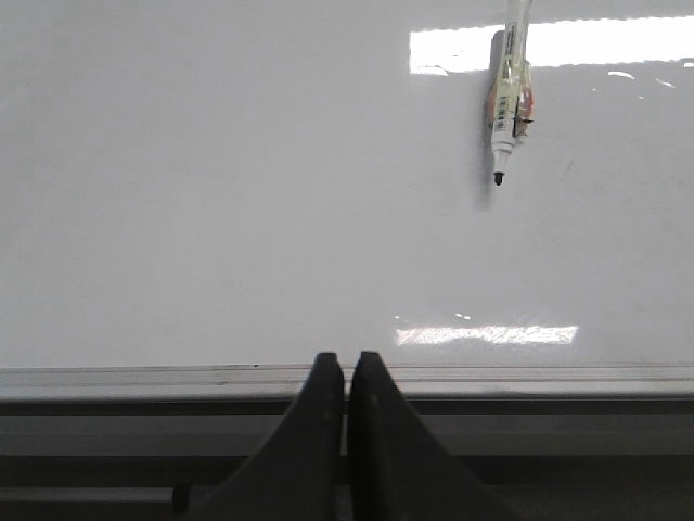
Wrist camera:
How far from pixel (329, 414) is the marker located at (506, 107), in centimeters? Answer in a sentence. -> I get 29.4 centimeters.
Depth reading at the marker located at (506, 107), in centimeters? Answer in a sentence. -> That's 34.0 centimeters.
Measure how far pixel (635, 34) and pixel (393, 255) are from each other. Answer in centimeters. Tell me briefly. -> Around 23.3 centimeters, point to point.
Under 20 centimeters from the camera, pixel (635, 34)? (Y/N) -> N
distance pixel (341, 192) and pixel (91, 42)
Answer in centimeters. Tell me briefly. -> About 21.1 centimeters apart.
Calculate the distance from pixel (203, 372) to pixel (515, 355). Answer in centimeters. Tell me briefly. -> Somewhere around 18.9 centimeters.
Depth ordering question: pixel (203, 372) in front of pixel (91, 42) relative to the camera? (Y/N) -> Y
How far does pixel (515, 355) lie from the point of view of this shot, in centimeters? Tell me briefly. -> Somewhere near 32.5 centimeters.
